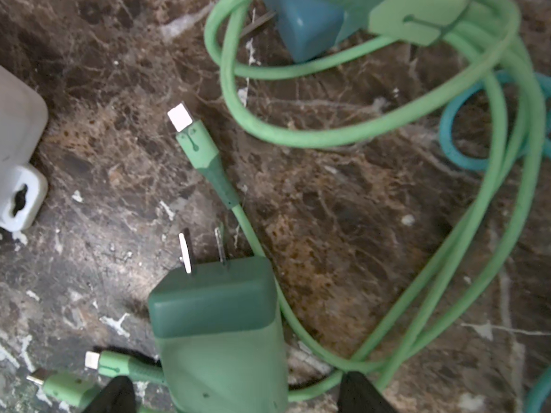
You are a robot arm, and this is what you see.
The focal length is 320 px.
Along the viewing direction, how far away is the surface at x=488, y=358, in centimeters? ~12.5 centimeters
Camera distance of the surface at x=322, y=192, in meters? ~0.120 meters
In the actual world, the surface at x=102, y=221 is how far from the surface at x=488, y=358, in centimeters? ~15.5 centimeters
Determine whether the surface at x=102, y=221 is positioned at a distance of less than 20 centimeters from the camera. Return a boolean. true
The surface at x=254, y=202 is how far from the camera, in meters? ~0.121 meters
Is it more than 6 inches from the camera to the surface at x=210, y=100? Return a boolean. false
